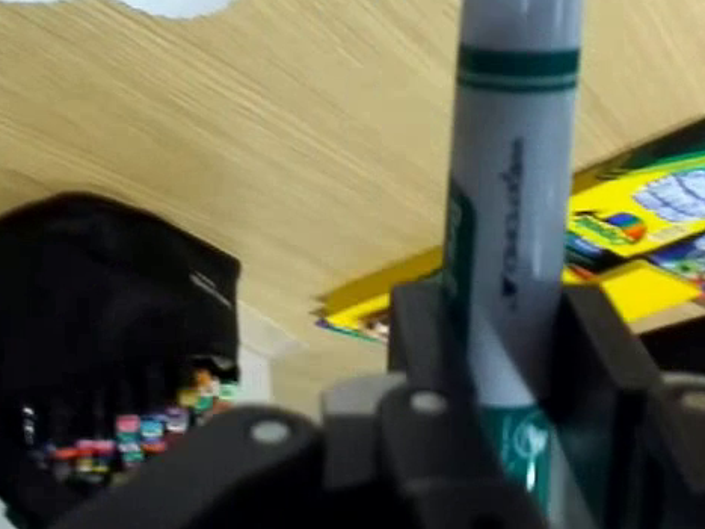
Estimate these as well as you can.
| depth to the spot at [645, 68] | 70.2 centimeters |
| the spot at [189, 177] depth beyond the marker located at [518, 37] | 58.7 centimeters |
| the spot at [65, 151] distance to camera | 68.0 centimeters |
